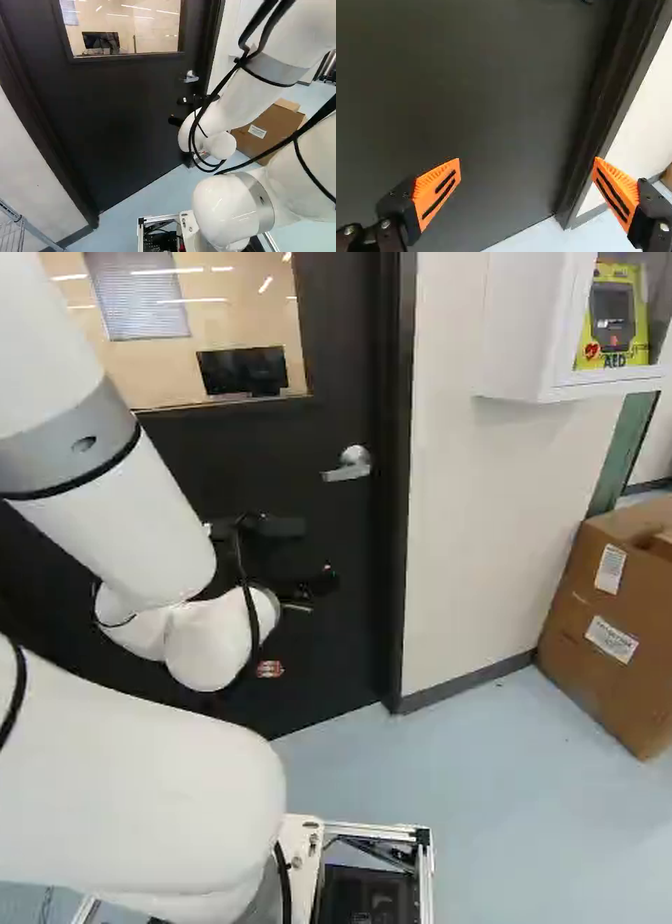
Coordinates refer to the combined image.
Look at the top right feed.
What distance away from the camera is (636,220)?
0.107 metres

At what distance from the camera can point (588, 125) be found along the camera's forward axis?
461 millimetres

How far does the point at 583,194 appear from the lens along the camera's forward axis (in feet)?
2.041

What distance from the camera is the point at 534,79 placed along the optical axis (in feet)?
1.127

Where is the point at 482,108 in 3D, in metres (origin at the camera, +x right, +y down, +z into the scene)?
(-0.041, -0.033, 0.345)

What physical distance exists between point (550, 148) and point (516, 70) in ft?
0.896

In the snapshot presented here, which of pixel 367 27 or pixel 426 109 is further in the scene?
pixel 426 109

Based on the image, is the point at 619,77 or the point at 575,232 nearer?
the point at 619,77

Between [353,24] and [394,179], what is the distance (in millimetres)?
281

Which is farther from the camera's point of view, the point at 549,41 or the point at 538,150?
the point at 538,150

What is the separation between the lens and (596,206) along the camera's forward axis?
806mm

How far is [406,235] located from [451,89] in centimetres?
22.6

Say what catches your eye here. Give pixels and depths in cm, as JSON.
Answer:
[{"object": "door", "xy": [425, 70], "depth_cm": 27.2}]

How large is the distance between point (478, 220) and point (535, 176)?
24.0 cm

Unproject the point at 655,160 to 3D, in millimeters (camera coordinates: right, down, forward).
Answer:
(689, 159, 736)

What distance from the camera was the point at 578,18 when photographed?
0.973 ft

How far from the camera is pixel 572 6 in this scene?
28.1 centimetres

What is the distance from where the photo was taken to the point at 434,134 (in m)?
0.344
